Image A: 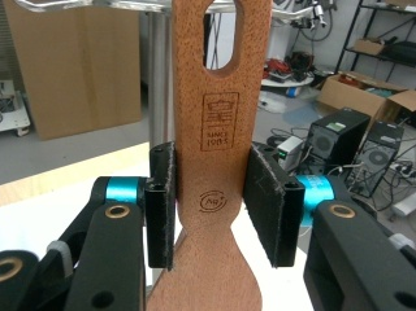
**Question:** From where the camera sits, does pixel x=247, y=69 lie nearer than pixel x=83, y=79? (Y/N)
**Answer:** Y

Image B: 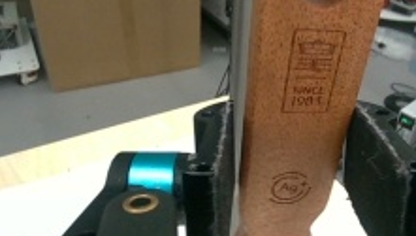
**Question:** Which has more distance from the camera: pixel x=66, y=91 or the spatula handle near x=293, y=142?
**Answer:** pixel x=66, y=91

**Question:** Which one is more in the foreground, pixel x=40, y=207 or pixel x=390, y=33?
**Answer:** pixel x=40, y=207

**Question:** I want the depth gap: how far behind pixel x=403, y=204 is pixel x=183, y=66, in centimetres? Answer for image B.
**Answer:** about 211 cm

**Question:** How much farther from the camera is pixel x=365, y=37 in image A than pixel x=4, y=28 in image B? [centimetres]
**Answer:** 79 cm

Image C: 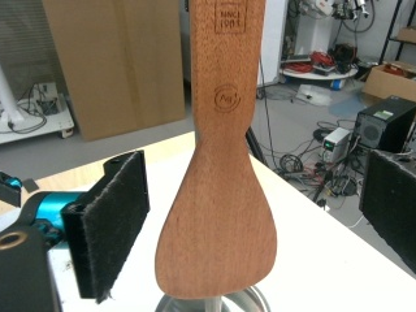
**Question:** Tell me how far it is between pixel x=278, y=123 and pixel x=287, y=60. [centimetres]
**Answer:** about 96 cm

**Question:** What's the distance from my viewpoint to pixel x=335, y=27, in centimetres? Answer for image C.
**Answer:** about 306 cm

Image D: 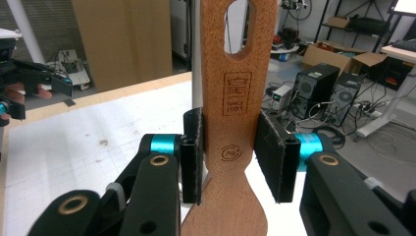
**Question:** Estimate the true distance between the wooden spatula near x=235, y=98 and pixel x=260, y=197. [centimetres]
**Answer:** about 33 cm

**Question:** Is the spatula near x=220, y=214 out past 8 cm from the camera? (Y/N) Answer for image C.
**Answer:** Y

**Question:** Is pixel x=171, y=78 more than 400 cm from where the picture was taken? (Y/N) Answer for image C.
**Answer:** N

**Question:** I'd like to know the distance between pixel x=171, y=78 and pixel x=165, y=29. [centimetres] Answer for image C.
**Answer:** about 32 cm

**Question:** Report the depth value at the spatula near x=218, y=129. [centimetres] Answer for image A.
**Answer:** about 9 cm

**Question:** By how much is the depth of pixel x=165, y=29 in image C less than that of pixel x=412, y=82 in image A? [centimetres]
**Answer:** 88 cm

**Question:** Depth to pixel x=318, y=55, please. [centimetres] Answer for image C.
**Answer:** about 269 cm

